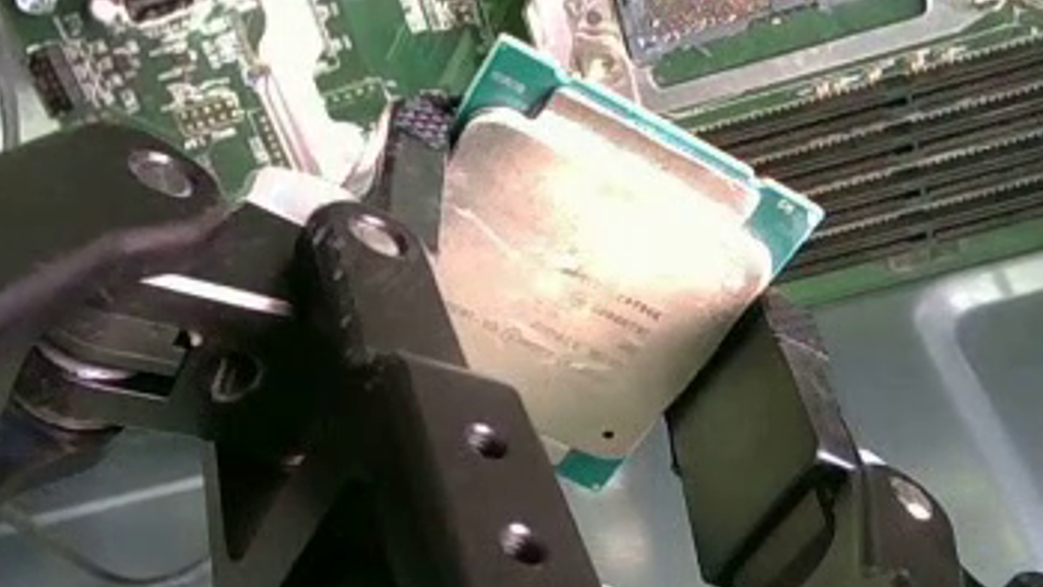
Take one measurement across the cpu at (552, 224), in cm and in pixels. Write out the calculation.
Actual size ≈ 4.3 cm
Edges: (452, 140), (711, 356)
Size in the image = √((711 - 452)² + (356 - 140)²) = 337 px
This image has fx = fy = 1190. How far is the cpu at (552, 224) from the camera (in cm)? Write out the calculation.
Distance from the camera = focal length × actual size / size in the image = 1190 × 4.3 / 337 = 15.2 cm
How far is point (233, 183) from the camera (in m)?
0.24
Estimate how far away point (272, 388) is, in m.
0.12
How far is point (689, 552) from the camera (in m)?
0.21
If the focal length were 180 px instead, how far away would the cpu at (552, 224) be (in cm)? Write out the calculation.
Distance from the camera = focal length × actual size / size in the image = 180 × 4.3 / 337 = 2.3 cm
